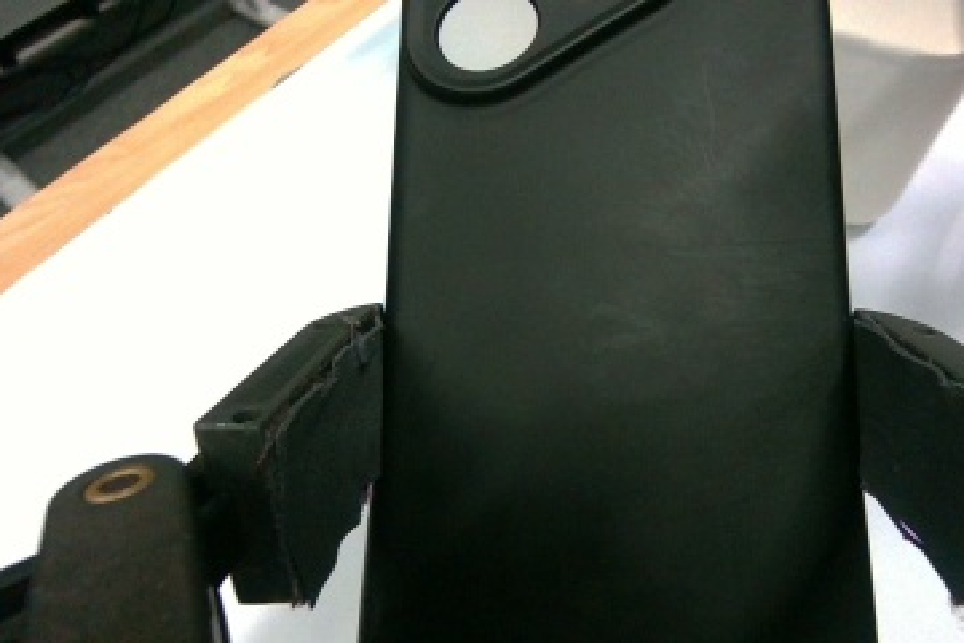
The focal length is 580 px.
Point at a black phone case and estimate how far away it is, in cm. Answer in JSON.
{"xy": [619, 499], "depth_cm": 8.9}
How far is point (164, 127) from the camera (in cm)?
40.3
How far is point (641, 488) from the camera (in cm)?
8.9
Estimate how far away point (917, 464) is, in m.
0.077
